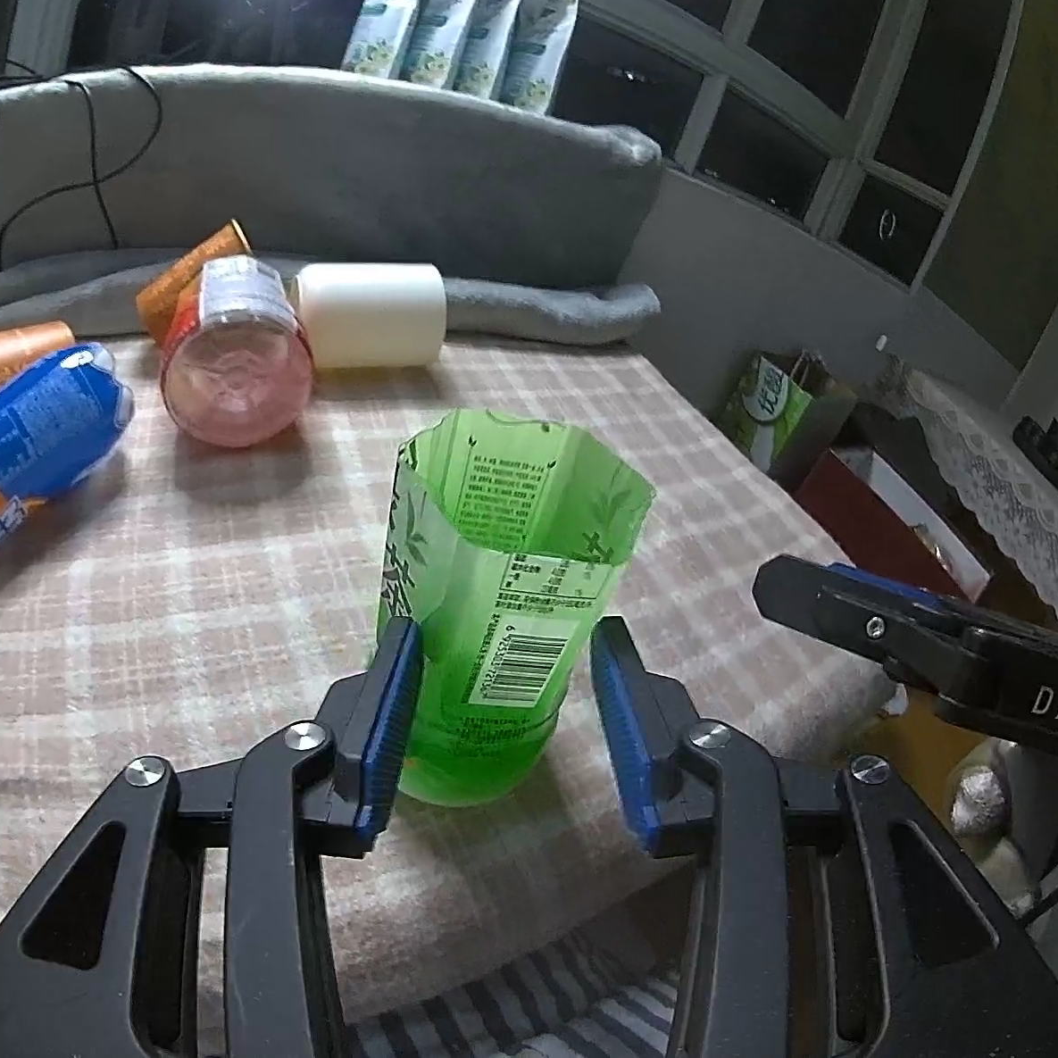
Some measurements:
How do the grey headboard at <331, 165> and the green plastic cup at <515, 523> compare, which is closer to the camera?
The green plastic cup.
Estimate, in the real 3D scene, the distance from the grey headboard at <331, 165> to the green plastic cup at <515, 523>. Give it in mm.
Approximately 355 millimeters.
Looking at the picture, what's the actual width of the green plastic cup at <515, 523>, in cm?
Approximately 4.8 centimeters.
